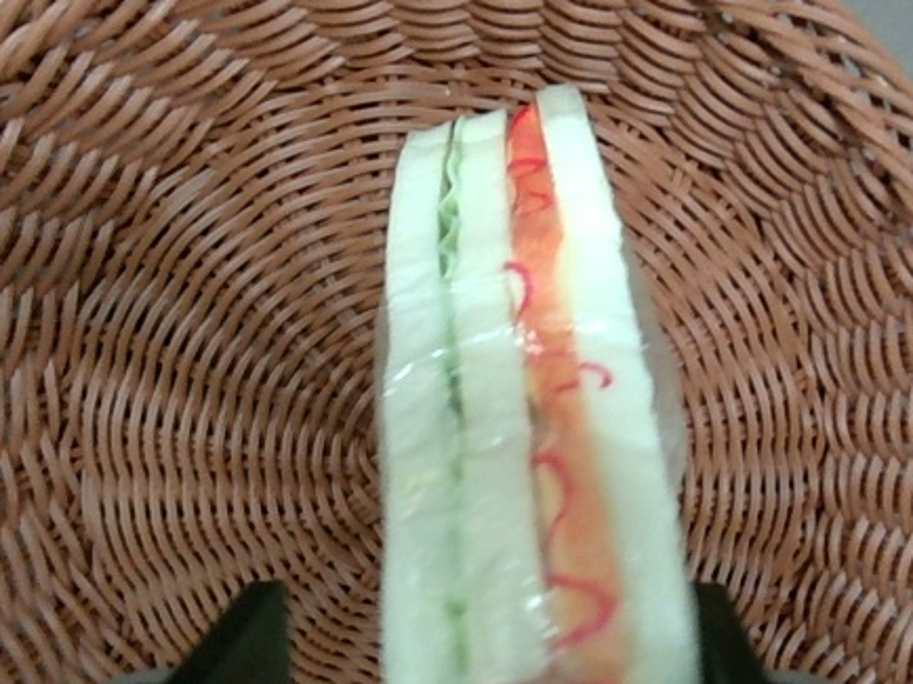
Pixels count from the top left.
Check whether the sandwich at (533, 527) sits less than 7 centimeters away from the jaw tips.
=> Yes.
